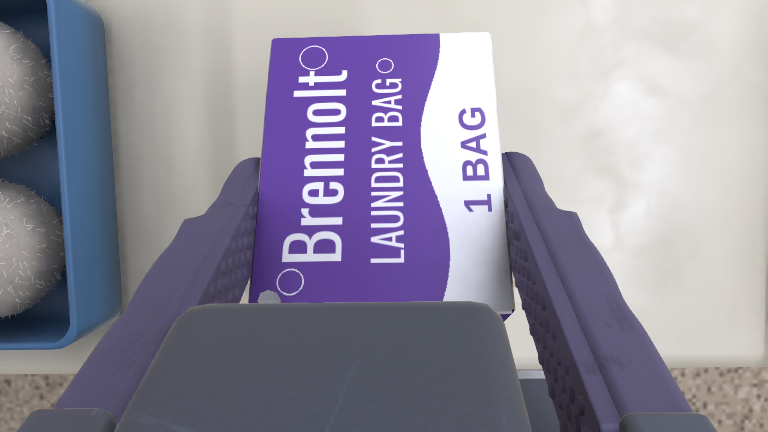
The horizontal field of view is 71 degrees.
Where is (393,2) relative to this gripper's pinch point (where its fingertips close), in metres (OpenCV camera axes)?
(0.005, -0.096, 0.101)

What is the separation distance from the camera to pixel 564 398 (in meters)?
0.093

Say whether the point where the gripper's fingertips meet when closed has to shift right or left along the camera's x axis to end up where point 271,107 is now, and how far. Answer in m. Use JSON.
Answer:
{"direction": "left", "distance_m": 0.032}

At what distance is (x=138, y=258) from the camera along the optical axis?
28.5 cm

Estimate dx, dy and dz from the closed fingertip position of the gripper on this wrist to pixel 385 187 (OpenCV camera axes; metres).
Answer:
(0.001, 0.004, -0.024)

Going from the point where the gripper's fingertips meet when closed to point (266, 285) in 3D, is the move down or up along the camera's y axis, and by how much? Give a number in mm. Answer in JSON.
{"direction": "down", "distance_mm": 29}

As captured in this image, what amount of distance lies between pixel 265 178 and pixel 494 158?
63 millimetres

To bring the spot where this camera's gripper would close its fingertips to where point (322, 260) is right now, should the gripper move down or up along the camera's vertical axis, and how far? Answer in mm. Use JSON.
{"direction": "down", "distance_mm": 23}

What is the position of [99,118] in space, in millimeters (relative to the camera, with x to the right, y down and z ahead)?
(-140, -48, 264)

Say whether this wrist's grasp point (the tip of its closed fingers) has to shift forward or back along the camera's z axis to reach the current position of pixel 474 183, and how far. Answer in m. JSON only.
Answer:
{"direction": "back", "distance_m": 0.025}

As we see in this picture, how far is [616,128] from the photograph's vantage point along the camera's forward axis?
27.1cm

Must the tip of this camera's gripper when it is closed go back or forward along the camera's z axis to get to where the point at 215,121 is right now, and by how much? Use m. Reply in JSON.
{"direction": "forward", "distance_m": 0.110}

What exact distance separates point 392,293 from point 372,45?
0.247ft

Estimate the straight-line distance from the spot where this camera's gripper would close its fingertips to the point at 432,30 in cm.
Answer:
13.3

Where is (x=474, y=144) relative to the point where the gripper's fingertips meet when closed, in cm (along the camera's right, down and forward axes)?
(2.5, -0.8, -2.1)

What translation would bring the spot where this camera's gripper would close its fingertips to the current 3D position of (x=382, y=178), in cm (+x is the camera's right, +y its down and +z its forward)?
(0.0, 0.1, -2.3)

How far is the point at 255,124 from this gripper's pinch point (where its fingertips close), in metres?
0.132

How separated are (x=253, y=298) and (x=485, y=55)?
0.312 ft

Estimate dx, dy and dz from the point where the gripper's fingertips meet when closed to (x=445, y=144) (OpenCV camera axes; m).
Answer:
(0.017, -0.008, -0.020)

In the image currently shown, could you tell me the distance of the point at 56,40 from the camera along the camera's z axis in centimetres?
23.3
